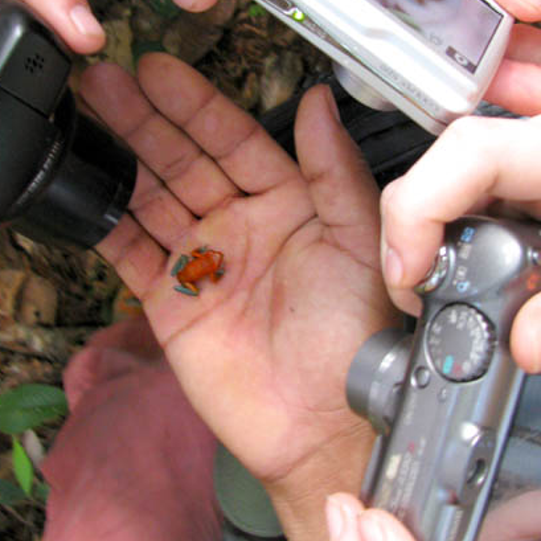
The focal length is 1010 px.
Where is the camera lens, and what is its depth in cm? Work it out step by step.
Position in the image: (378, 376)
Edge pixels: (369, 421), (392, 328)
Apparent span = sqrt((392 - 369)^2 + (421 - 328)^2) = 96 px
Real span ≈ 2.9 cm
Distance from the camera = focal length * real span / apparent span = 1010 * 2.9 / 96 = 30.5 cm
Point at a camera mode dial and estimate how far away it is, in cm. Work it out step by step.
Position in the image: (460, 343)
Edge pixels: (455, 303), (464, 381)
Apparent span = sqrt((464 - 455)^2 + (381 - 303)^2) = 79 px
Real span ≈ 2.1 cm
Distance from the camera = focal length * real span / apparent span = 1010 * 2.1 / 79 = 26.8 cm
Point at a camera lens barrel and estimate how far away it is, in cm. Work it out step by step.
Position in the image: (82, 184)
Edge pixels: (62, 241), (101, 126)
Apparent span = sqrt((101 - 62)^2 + (241 - 126)^2) = 121 px
Real span ≈ 4.4 cm
Distance from the camera = focal length * real span / apparent span = 1010 * 4.4 / 121 = 36.7 cm
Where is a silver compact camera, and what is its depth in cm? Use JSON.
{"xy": [476, 400], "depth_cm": 26.9}
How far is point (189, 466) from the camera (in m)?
0.45
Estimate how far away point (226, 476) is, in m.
0.43
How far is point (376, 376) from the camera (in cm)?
30.2
